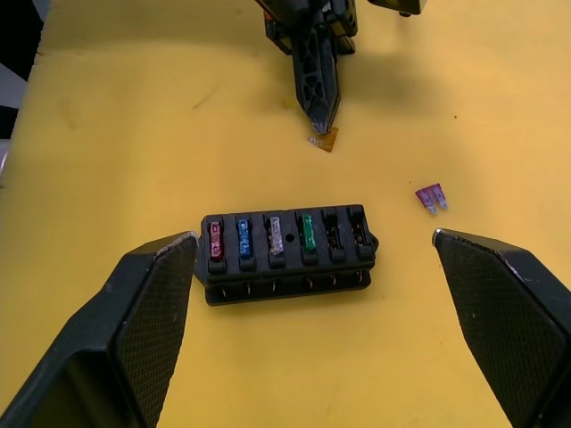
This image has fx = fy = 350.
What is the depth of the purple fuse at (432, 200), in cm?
24.2
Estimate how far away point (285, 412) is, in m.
0.170
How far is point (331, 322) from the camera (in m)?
0.193
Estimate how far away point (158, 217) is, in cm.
20.8
